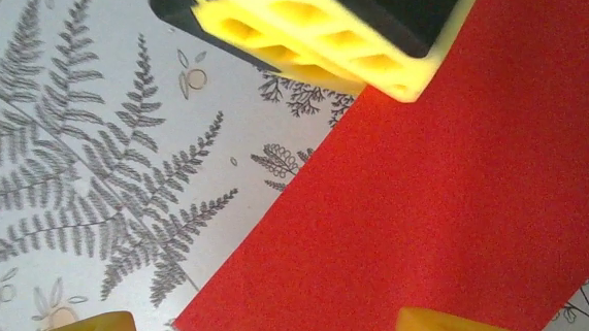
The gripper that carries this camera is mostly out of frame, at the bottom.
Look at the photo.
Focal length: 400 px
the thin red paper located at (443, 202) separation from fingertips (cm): 6.9
